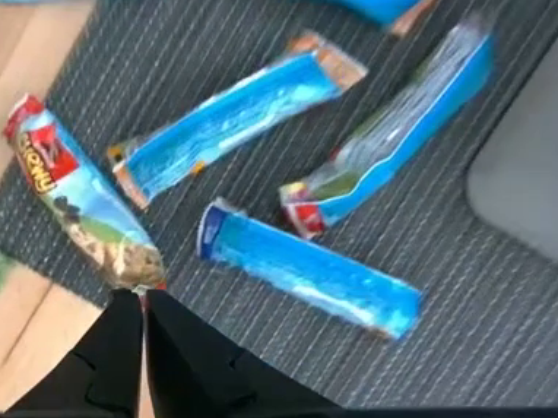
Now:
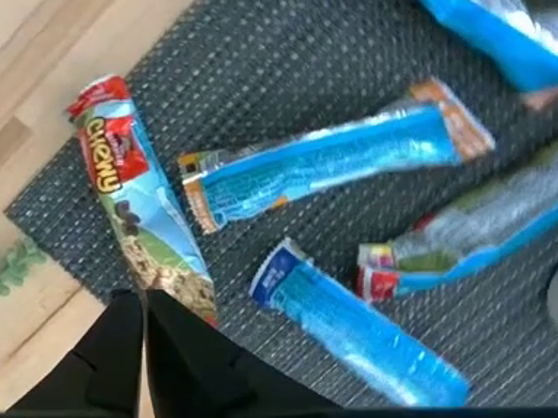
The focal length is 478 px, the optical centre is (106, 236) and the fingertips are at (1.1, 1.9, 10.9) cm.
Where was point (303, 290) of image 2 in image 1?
[236, 237]
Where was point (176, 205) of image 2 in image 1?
[112, 191]
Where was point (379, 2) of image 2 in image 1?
out of view
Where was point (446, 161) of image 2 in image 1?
[327, 97]
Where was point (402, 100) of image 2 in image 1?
[282, 55]
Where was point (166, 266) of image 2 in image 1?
[111, 243]
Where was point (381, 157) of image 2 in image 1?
[271, 106]
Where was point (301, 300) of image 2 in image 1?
[237, 246]
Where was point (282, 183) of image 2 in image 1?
[192, 148]
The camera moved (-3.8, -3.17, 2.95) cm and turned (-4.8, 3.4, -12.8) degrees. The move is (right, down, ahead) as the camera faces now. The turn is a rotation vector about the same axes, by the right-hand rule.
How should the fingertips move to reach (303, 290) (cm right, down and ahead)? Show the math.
Match in image 1: (236, 237)
Lens distortion: small
With the camera's turn undone = (236, 237) rotated by (4.8, -3.4, 12.8) degrees = (207, 223)
Disparity in x = 207 - 303 = -96 px
Pixels from centre = 207 - 106 = 101 px
Depth = (focal length · move right - pixels from centre · move ahead) / disparity = (478 · (-3.8) - 101 · 2.95) / (-96) = (-1816.4 - 297.95) / (-96) = -2114.35 / (-96) = 22.0 cm
Right of the camera = (x - centre x) · depth / focal length = (303 - 106) · 22.0 / 478 = 9.1 cm
Down from the camera = (y - centre y) · depth / focal length = (290 - 236) · 22.0 / 478 = 2.5 cm
From the fingertips = (right, down, depth) - fingertips = (9.1, 2.5, 22.0) - (1.1, 1.9, 10.9) = (8.0, 0.6, 11.1) cm
If I closed now, would that point be between the fingertips? no
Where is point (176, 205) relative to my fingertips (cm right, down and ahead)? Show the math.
Match in image 1: (112, 191)
Lens distortion: small
With the camera's turn undone = (112, 191) rotated by (4.8, -3.4, 12.8) degrees = (98, 150)
Disparity in x = 98 - 176 = -78 px
Pixels from centre = 98 - 106 = -8 px
Depth = (focal length · move right - pixels from centre · move ahead) / disparity = (478 · (-3.8) - (-8) · 2.95) / (-78) = (-1816.4 - (-23.6)) / (-78) = -1792.8 / (-78) = 23.0 cm
Right of the camera = (x - centre x) · depth / focal length = (176 - 106) · 23.0 / 478 = 3.4 cm
Down from the camera = (y - centre y) · depth / focal length = (205 - 236) · 23.0 / 478 = -1.5 cm
From the fingertips = (right, down, depth) - fingertips = (3.4, -1.5, 23.0) - (1.1, 1.9, 10.9) = (2.3, -3.4, 12.1) cm
If I closed now, would that point be between the fingertips? no
